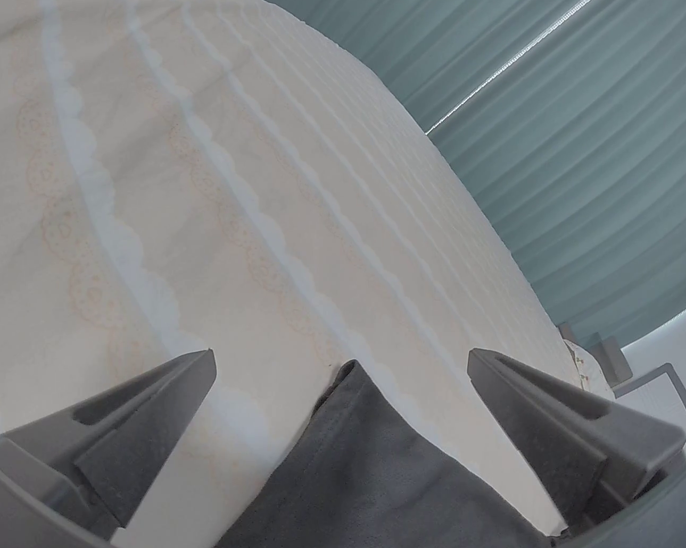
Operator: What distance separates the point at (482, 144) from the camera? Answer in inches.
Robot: 45.9 inches
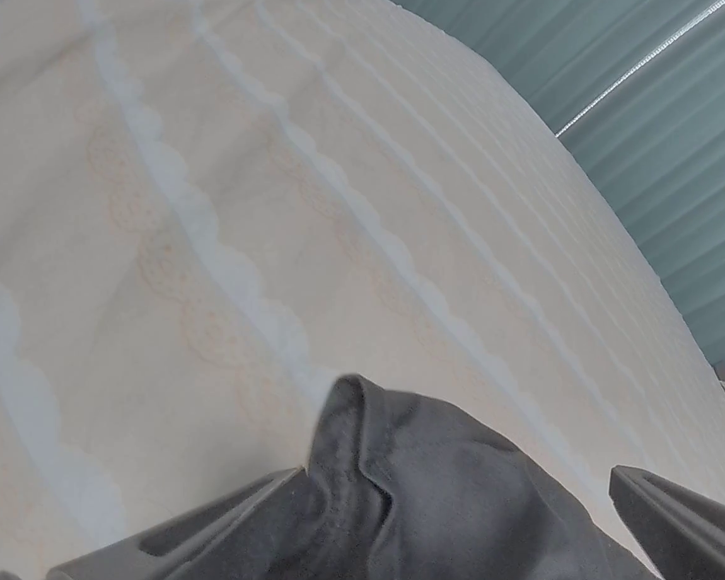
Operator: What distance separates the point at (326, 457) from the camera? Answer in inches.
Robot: 4.0 inches
